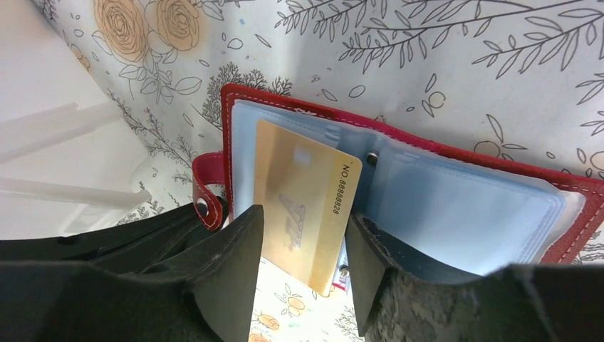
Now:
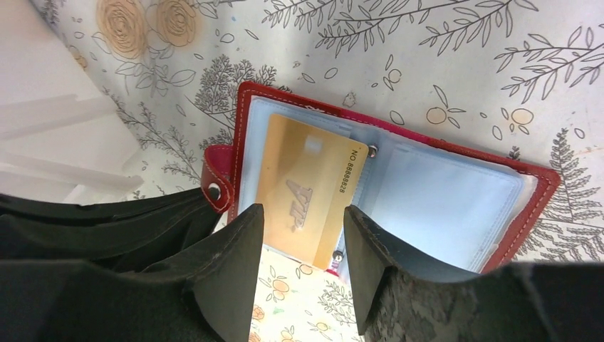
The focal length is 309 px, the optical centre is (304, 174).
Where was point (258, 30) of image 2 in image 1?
[270, 36]
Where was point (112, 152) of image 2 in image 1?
[118, 165]
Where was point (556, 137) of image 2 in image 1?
out of view
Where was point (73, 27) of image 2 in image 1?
[72, 24]
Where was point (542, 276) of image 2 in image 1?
on the gripper
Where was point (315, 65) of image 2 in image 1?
[337, 80]
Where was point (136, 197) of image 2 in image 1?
[149, 201]
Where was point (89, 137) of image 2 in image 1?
[91, 151]
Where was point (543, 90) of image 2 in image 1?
out of view
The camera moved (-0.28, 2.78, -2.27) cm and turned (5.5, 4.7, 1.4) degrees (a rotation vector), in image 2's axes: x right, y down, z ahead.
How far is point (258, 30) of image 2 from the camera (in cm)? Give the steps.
Match in image 1: (270, 36)
Lens distortion: small
Without the rotation = (270, 36) rotated by (-5.5, -4.7, -1.4) degrees = (243, 70)
Disparity in y = 70 - 30 = 40 px
Pixels from centre = 70 - 174 = -104 px
Depth = (focal length * move down - pixels from centre * move ahead) / disparity = (309 * 2.78 - (-104) * (-2.27)) / 40 = (859.02 - 236.08) / 40 = 622.94 / 40 = 15.6 cm
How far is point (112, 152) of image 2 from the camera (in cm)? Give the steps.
Match in image 1: (118, 165)
Lens distortion: small
Without the rotation = (118, 165) rotated by (-5.5, -4.7, -1.4) degrees = (81, 200)
Disparity in y = 200 - 152 = 48 px
Pixels from centre = 200 - 174 = 26 px
Depth = (focal length * move down - pixels from centre * move ahead) / disparity = (309 * 2.78 - 26 * (-2.27)) / 48 = (859.02 - (-59.02)) / 48 = 918.04 / 48 = 19.1 cm
